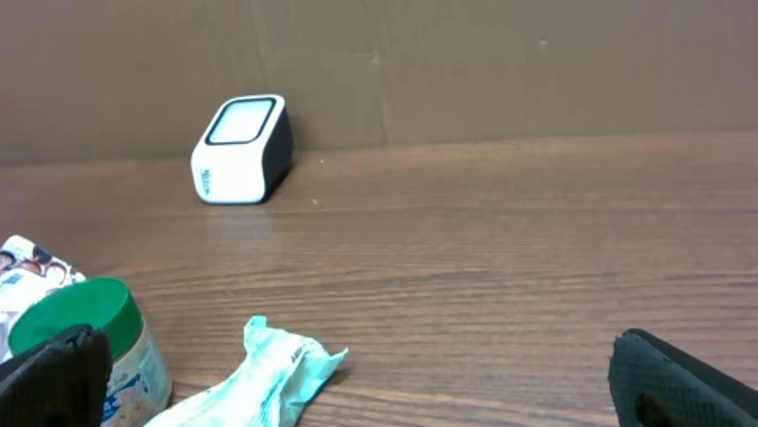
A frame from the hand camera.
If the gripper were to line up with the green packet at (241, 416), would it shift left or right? Left
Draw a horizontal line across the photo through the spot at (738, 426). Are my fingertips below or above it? Above
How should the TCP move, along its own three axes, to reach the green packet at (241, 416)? 2.8 inches left, 6.6 inches down, 4.8 inches forward
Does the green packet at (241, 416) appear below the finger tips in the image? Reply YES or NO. YES
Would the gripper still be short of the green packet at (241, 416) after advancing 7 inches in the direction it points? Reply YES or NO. NO
